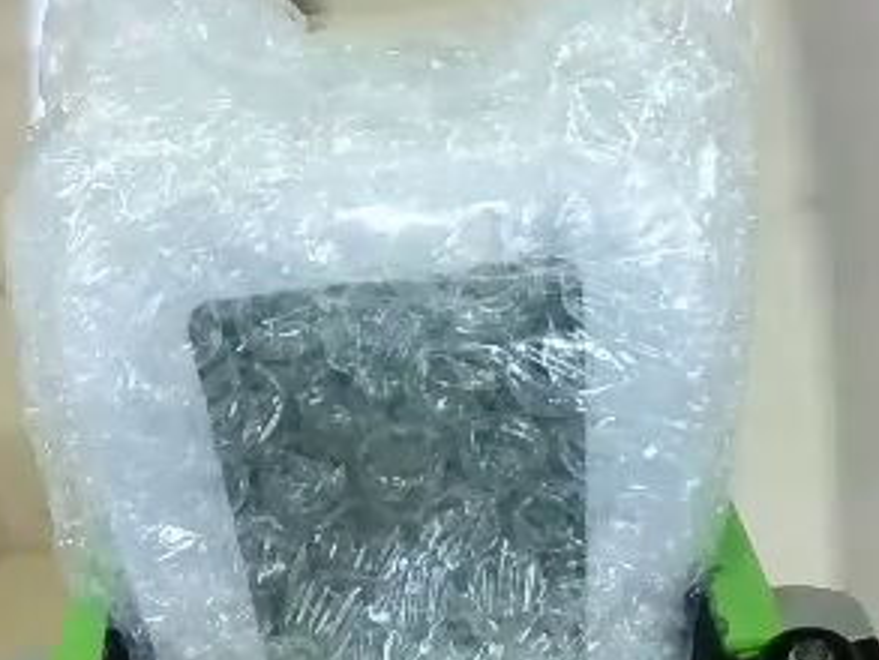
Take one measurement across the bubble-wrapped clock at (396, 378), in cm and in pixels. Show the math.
Physical size: about 7.9 cm
Edge pixels: (26, 355), (735, 399)
Size in the image = sqrt((735 - 26)^2 + (399 - 355)^2) = 710 px
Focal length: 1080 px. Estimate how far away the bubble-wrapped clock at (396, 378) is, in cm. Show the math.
Depth = focal length * physical size / size in the image = 1080 * 7.9 / 710 = 12.0 cm
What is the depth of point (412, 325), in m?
0.110
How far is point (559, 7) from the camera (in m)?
0.112
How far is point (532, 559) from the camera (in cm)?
11.9
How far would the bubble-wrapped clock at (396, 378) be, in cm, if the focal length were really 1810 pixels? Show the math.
Depth = focal length * physical size / size in the image = 1810 * 7.9 / 710 = 20.1 cm
